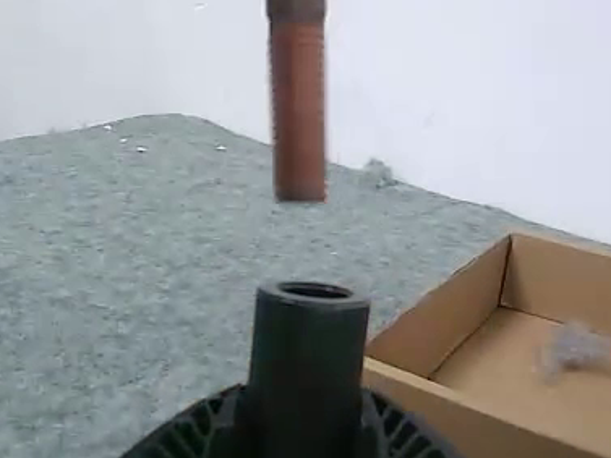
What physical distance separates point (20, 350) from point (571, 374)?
0.757 feet

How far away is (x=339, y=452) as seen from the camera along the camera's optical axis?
4.49 inches

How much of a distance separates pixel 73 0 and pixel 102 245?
1.476 ft

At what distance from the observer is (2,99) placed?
950 millimetres

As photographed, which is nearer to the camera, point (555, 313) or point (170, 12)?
point (555, 313)

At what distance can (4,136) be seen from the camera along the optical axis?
969 millimetres

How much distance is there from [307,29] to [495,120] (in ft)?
1.289

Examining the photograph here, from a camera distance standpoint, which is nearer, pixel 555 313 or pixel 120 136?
pixel 555 313

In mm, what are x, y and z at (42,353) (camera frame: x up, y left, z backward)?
(-52, 108, -307)

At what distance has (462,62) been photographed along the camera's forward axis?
48.2 cm

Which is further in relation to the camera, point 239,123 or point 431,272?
point 239,123

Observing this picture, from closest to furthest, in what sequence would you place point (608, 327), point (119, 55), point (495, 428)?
point (495, 428), point (608, 327), point (119, 55)

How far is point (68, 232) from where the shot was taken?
0.426 m

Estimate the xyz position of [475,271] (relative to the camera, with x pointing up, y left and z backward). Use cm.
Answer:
(-1.8, -7.4, -31.3)

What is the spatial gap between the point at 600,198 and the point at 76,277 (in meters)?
0.305

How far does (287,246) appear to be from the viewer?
1.386ft

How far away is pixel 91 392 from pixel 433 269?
0.197 metres

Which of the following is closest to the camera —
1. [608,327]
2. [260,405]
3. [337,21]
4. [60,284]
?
[260,405]

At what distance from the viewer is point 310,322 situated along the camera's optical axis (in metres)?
0.109

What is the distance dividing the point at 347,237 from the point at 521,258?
127 mm

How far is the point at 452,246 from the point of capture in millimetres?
432

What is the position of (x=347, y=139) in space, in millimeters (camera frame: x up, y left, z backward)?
(69, -33, -569)

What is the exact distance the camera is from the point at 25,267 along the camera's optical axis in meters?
0.382
